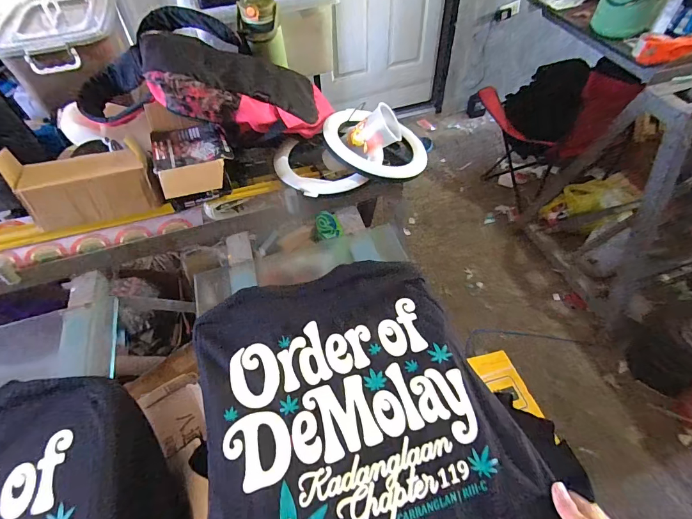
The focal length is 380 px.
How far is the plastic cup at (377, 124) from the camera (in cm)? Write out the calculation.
Edges: (350, 145), (391, 108)
True size ≈ 12.1 cm
Size in the image = sqrt((391 - 350)^2 + (145 - 108)^2) = 55 px
Depth = focal length * true size / size in the image = 380 * 12.1 / 55 = 83.6 cm
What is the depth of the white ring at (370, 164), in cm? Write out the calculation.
Edges: (323, 125), (427, 164)
True size ≈ 24.6 cm
Size in the image = sqrt((427 - 323)^2 + (164 - 125)^2) = 111 px
Depth = focal length * true size / size in the image = 380 * 24.6 / 111 = 84.2 cm
